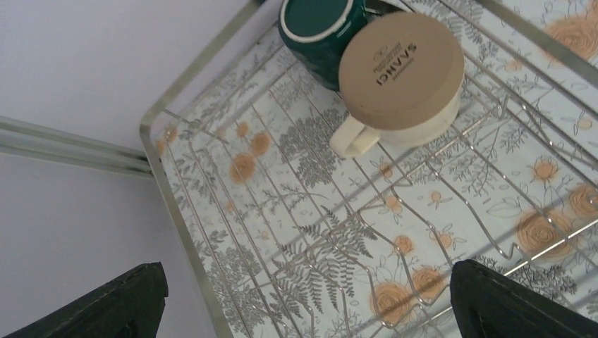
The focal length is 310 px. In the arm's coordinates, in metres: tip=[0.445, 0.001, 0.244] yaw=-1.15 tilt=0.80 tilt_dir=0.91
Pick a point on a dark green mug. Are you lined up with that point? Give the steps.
Dark green mug: pixel (320, 24)
Going straight down, the gripper lands at: (411, 255)
Offset right in the image ≈ -0.038 m
Offset up in the image ≈ 0.190 m
Image right, in the arm's axes = (cos(yaw), sin(yaw)) = (cos(-1.15), sin(-1.15)) = (0.408, -0.913)
Image up, in the arm's axes = (-sin(yaw), cos(yaw)) = (0.913, 0.408)
Move = offset right × image right + offset up × image up = -0.038 × (0.408, -0.913) + 0.190 × (0.913, 0.408) = (0.158, 0.112) m
New position = tip + move = (0.445, 0.001) + (0.158, 0.112) = (0.603, 0.113) m
Distance to move = √(0.158² + 0.112²) = 0.194 m
Lined up (within 0.02 m)? 0.194 ≥ 0.02, so no
